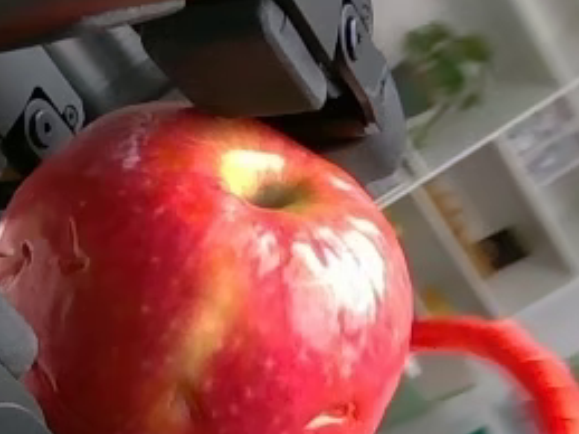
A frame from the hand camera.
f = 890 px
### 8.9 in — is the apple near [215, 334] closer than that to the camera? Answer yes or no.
Yes

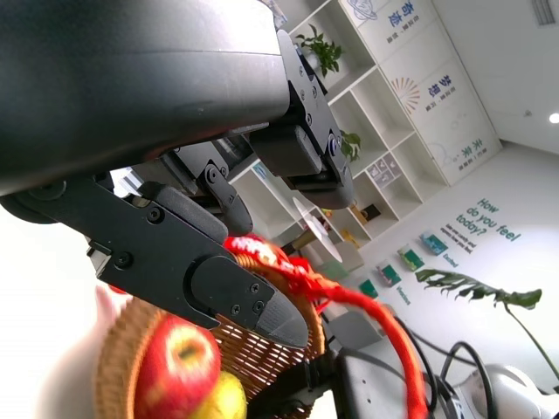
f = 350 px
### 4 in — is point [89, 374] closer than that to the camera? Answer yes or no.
No

